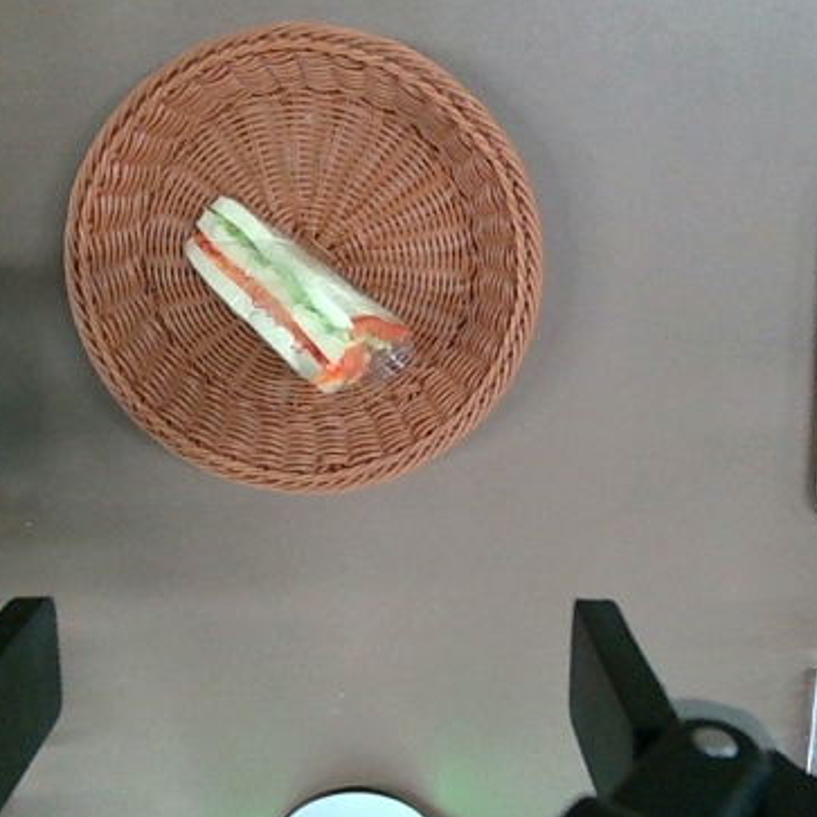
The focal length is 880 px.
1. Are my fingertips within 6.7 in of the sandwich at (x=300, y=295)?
No.
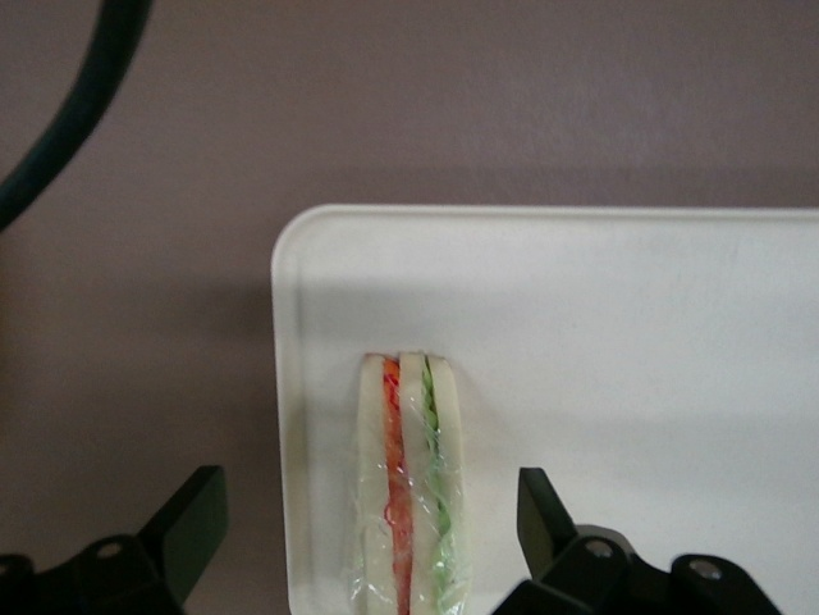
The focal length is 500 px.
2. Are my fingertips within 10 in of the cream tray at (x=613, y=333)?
Yes.
